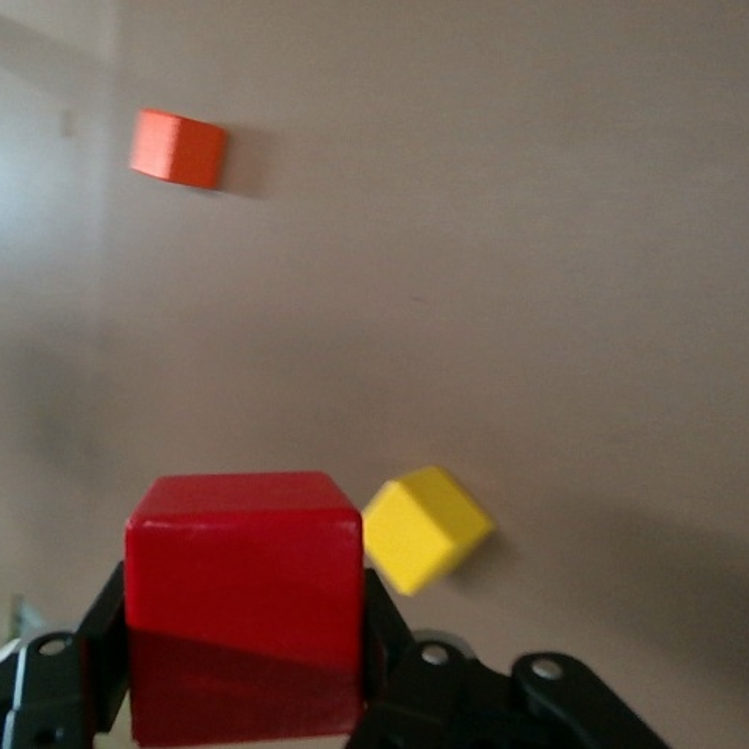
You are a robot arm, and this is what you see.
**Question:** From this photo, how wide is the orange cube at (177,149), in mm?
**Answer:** 48 mm

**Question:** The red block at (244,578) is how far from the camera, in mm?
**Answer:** 127 mm

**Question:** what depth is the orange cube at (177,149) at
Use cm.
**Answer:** 46.2 cm

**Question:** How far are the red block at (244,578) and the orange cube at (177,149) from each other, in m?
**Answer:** 0.408 m

